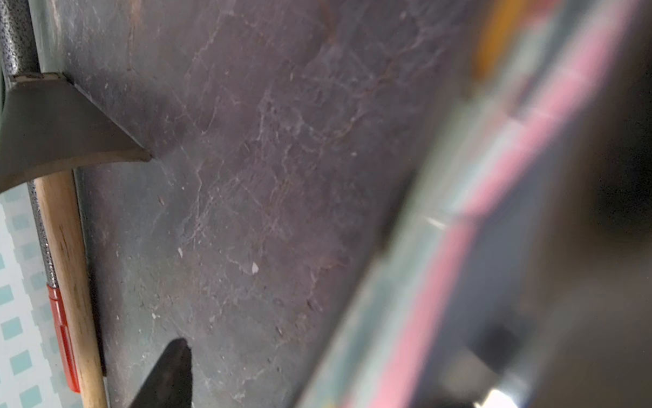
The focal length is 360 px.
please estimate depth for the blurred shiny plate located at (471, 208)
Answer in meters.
About 0.077m.

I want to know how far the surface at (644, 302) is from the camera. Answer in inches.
About 2.6in.

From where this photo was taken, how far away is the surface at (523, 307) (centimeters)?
About 7.7cm.

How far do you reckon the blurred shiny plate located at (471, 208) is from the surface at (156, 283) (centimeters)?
About 16.7cm.

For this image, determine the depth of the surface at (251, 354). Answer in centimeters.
About 14.5cm.

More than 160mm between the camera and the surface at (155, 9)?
No.

